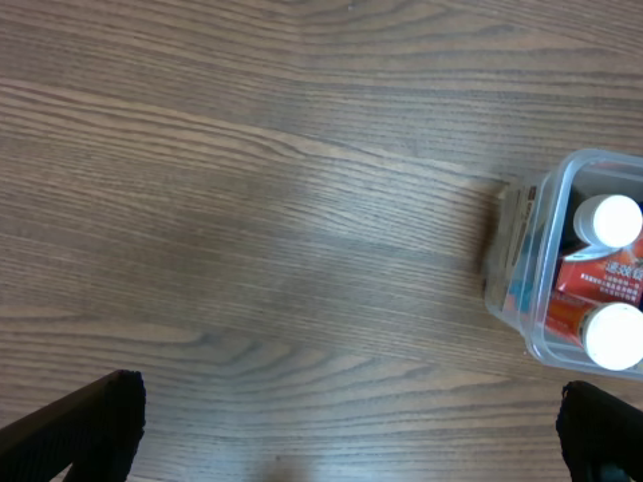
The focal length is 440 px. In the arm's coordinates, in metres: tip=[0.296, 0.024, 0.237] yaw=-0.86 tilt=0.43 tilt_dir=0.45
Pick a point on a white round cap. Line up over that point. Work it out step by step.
White round cap: at (618, 328)
Where the gripper would land: (311, 273)
Error right in the image ≈ 0.149 m
Error up in the image ≈ -0.014 m
Image right, in the arm's axes = (cos(yaw), sin(yaw)) = (cos(-0.86), sin(-0.86)) = (0.652, -0.758)
Image up, in the arm's axes = (-sin(yaw), cos(yaw)) = (0.758, 0.652)
Move = error right × image right + error up × image up = 0.149 × (0.652, -0.758) + (-0.014) × (0.758, 0.652) = (0.087, -0.122) m
New position = tip + move = (0.296, 0.024) + (0.087, -0.122) = (0.383, -0.098) m
Distance to move = √(0.087² + (-0.122)²) = 0.150 m
Lined up to begin with (within 0.02 m)? 0.150 ≥ 0.02, so no
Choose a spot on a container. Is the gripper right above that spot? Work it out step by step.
Container: at (596, 173)
Where the gripper would land: (311, 273)
Error right in the image ≈ 0.173 m
Error up in the image ≈ 0.071 m
Image right, in the arm's axes = (cos(yaw), sin(yaw)) = (cos(-0.86), sin(-0.86)) = (0.652, -0.758)
Image up, in the arm's axes = (-sin(yaw), cos(yaw)) = (0.758, 0.652)
Move = error right × image right + error up × image up = 0.173 × (0.652, -0.758) + 0.071 × (0.758, 0.652) = (0.167, -0.085) m
New position = tip + move = (0.296, 0.024) + (0.167, -0.085) = (0.463, -0.061) m
Distance to move = √(0.167² + (-0.085)²) = 0.187 m
Lined up (within 0.02 m)? 0.187 ≥ 0.02, so no
